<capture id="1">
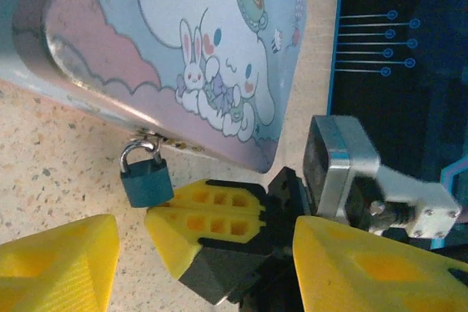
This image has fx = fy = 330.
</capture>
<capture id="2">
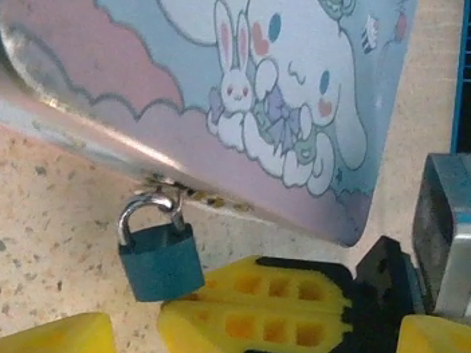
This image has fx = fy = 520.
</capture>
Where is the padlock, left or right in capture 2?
Left.

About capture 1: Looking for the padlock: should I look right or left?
Left.

